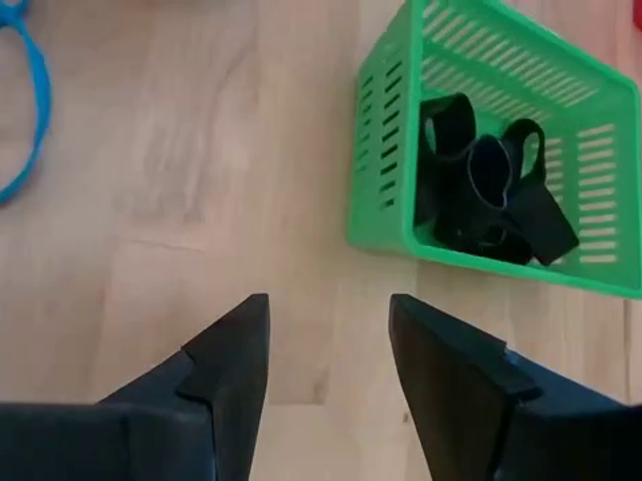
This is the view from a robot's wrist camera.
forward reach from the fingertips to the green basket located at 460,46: 0.121m.
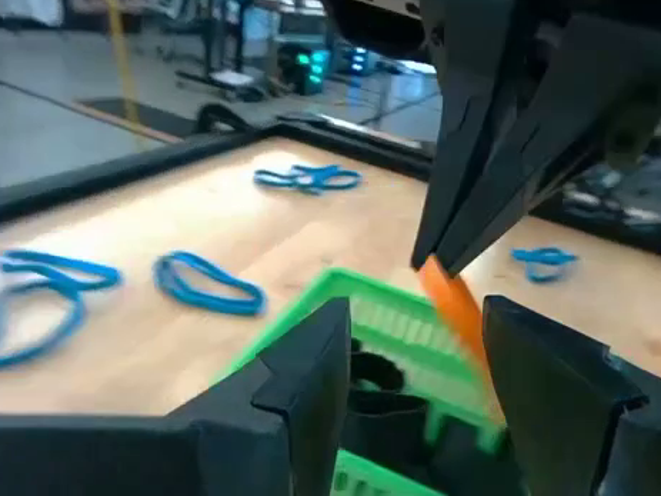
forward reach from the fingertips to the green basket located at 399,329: 0.121m.
